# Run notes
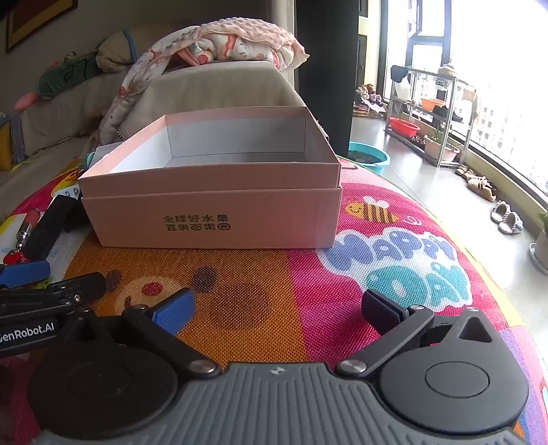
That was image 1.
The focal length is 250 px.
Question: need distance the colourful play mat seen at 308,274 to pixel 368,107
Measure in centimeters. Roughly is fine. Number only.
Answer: 335

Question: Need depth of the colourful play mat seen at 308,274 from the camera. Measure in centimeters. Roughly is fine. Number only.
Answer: 17

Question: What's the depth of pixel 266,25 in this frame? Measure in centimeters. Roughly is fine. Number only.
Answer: 41

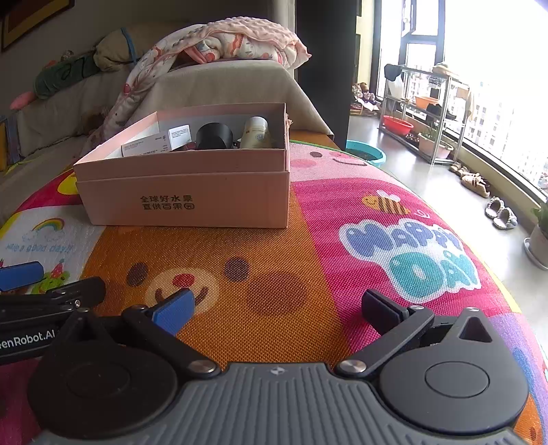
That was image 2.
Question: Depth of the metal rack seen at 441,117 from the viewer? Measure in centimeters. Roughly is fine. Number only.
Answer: 152

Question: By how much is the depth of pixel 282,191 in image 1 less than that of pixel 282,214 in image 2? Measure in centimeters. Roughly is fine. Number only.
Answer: 4

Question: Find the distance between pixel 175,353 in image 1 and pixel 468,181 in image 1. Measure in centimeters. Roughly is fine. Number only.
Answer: 214

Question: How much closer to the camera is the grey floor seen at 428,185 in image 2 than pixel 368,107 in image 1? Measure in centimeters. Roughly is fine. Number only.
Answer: 137

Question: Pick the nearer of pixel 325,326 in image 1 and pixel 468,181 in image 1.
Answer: pixel 325,326 in image 1

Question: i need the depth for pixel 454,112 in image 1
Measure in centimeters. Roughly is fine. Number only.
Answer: 153

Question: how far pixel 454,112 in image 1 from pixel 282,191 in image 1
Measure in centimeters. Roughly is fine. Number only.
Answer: 219

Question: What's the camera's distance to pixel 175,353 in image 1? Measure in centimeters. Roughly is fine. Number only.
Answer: 6

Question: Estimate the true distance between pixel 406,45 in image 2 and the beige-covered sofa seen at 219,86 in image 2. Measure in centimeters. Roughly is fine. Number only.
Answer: 305

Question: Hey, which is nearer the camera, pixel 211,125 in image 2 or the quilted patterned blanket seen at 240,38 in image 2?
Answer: pixel 211,125 in image 2

